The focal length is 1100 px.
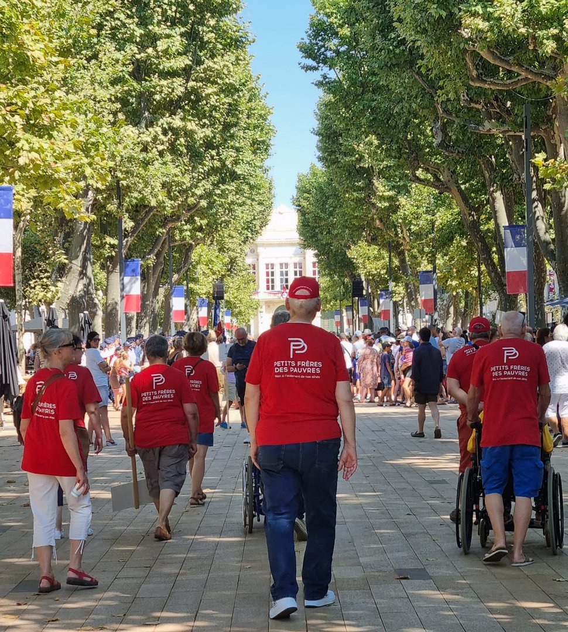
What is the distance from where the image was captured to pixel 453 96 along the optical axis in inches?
829

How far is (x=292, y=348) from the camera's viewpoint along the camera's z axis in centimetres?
612

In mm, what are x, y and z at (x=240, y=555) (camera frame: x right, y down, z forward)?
(-325, 1783, 8164)

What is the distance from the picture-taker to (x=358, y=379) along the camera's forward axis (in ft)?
101

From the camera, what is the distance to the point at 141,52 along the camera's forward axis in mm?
31422

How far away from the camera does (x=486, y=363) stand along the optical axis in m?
7.66

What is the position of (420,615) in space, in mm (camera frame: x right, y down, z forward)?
(774, 1698, 6199)

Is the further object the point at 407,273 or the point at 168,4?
the point at 407,273

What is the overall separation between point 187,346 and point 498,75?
13823mm

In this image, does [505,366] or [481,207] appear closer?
[505,366]

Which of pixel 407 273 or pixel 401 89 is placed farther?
pixel 407 273

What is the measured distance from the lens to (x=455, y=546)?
8281mm

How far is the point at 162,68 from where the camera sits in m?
31.3

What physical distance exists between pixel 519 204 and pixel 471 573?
24.9 metres

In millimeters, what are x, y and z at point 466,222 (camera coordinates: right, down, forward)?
(4756, -2443, 28469)

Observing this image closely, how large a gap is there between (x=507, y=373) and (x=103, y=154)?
35.7ft

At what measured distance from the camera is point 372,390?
95.7 ft

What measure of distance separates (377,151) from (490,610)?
29672mm

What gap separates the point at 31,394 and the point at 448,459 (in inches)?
332

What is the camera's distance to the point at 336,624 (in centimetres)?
604

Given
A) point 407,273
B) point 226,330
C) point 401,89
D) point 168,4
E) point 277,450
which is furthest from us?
point 226,330

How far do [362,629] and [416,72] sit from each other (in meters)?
20.1

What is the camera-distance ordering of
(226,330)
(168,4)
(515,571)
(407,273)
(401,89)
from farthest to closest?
(226,330)
(407,273)
(168,4)
(401,89)
(515,571)
